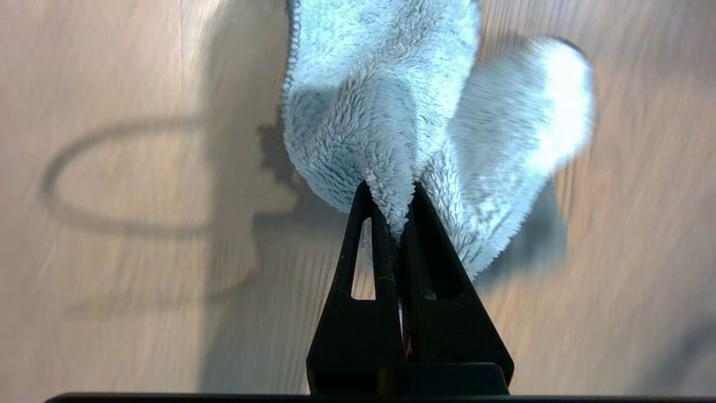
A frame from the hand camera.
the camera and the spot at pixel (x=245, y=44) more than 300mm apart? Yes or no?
no
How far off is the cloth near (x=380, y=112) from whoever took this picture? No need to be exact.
13cm
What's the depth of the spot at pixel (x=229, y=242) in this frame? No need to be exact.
22cm
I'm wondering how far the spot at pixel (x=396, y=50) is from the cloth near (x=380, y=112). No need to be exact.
4cm
